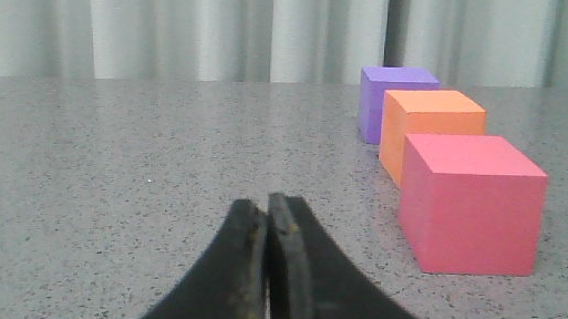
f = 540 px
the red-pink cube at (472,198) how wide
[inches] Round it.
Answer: 3 inches
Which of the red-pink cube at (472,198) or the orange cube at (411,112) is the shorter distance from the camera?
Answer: The red-pink cube
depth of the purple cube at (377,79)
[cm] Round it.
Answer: 49 centimetres
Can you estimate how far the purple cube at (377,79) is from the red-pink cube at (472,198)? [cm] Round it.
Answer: 21 centimetres
